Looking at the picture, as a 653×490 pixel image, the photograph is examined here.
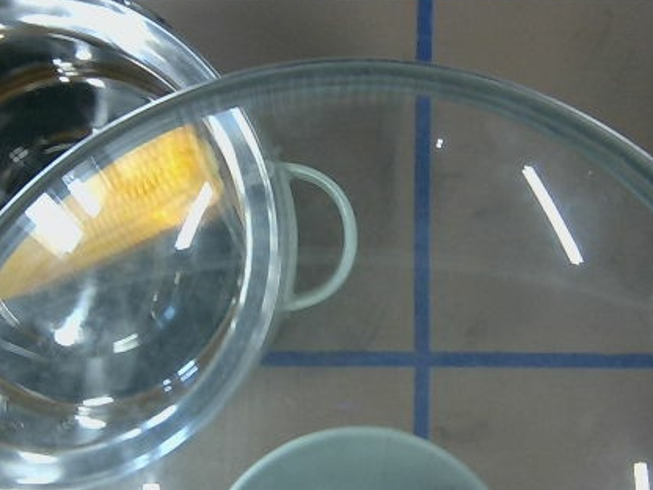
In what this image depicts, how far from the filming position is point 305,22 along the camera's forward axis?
471 mm

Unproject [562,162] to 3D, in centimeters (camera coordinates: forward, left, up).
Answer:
(19.6, -6.3, 2.2)

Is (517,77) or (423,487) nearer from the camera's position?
(423,487)

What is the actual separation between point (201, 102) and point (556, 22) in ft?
1.137

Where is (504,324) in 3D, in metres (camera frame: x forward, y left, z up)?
(0.478, -0.117, -0.052)

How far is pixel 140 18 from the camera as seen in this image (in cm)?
33.9

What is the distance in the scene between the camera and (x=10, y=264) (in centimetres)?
20.5

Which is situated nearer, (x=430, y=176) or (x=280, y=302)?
(x=280, y=302)

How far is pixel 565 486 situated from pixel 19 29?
42.5 cm

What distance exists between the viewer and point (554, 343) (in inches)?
18.84

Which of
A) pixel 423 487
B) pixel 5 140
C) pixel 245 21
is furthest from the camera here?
pixel 245 21

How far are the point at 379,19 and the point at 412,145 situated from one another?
8.4 cm

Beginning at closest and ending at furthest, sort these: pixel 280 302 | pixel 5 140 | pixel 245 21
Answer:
pixel 280 302 → pixel 5 140 → pixel 245 21

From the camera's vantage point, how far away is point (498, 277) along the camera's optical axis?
484 mm

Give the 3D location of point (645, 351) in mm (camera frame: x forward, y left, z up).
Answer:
(479, -210, -70)

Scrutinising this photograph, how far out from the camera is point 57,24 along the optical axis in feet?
1.149

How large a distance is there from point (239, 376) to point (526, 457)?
255 mm

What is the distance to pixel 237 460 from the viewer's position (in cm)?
45.8

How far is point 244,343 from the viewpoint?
30.3 cm

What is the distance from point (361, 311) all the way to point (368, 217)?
6.6cm

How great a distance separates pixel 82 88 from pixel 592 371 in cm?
36.5

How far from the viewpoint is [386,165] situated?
0.472 meters
